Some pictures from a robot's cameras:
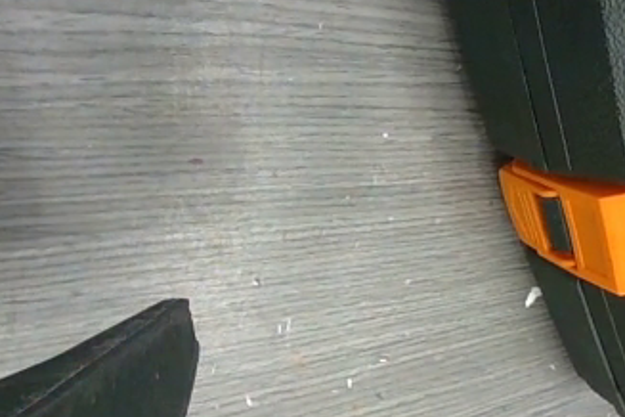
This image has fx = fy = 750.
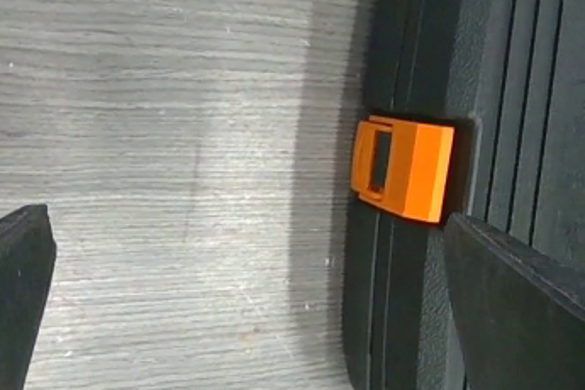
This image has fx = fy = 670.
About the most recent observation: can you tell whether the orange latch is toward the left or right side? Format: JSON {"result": "right"}
